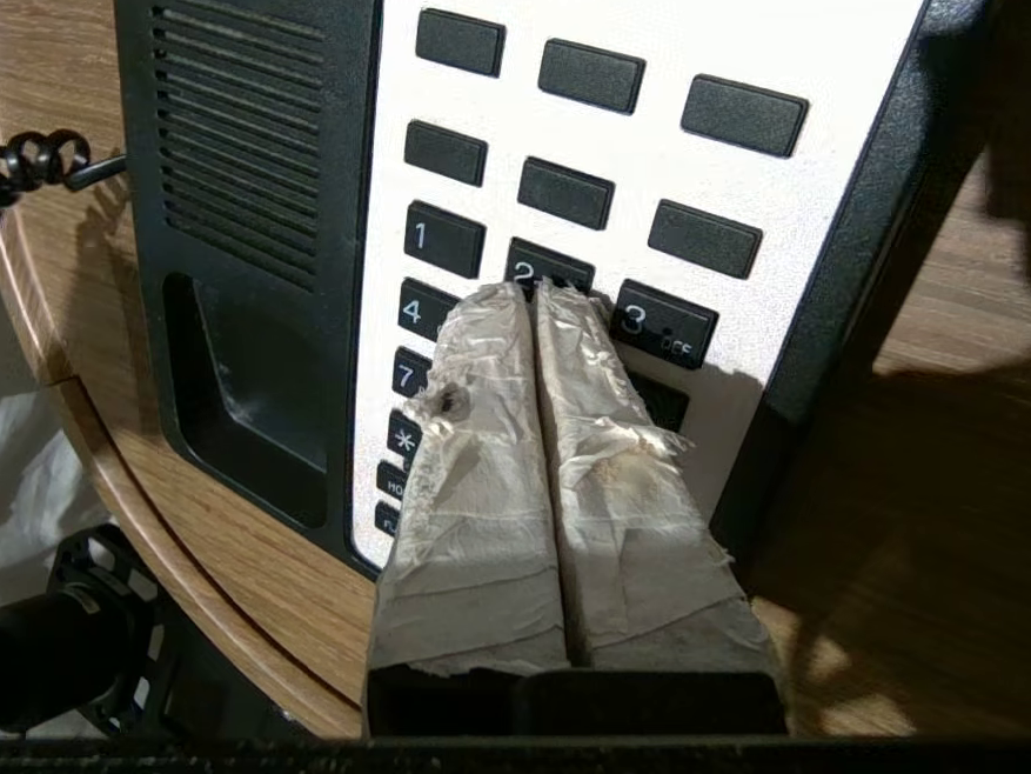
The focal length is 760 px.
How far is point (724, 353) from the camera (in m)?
0.112
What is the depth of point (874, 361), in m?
0.131
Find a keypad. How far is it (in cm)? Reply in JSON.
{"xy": [664, 325], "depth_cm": 11.4}
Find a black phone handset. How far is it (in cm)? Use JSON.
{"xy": [42, 160], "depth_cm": 21.2}
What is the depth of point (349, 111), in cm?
12.9
